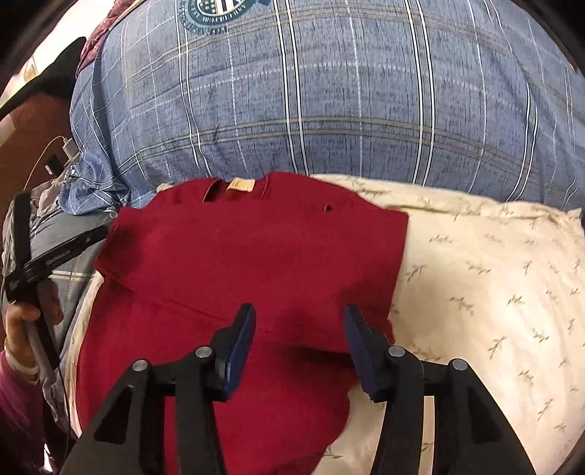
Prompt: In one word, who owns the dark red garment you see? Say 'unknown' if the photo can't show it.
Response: Unknown

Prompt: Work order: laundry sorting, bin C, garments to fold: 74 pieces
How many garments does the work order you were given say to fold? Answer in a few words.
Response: 74 pieces

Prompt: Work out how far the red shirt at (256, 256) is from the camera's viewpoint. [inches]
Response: 7.7

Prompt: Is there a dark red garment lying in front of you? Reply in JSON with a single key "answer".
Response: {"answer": "yes"}

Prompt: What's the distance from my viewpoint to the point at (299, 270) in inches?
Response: 7.1

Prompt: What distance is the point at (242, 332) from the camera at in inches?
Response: 3.6

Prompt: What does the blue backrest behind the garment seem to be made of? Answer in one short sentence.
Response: It seems to be covered in denim fabric.

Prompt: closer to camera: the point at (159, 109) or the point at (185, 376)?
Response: point at (185, 376)

